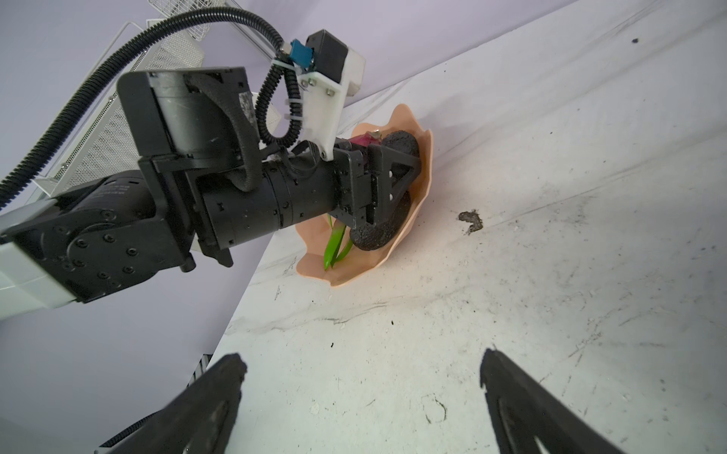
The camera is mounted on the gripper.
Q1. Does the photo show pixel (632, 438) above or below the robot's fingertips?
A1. In the photo, pixel (632, 438) is below the robot's fingertips.

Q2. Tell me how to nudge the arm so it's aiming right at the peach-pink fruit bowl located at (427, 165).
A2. 7.4 centimeters right and 1.4 centimeters up to line up with the peach-pink fruit bowl located at (427, 165).

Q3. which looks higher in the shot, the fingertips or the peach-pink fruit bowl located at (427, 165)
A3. The peach-pink fruit bowl located at (427, 165) is higher in the shot.

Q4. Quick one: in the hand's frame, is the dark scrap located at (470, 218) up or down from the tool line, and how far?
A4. The gripper's vertical error to the dark scrap located at (470, 218), expressed in its own frame, is 3.2 centimeters down.

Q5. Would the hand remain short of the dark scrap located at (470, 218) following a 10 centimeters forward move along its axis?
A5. yes

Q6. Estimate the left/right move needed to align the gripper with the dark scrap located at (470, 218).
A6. Estimate: 12.0 centimeters right.

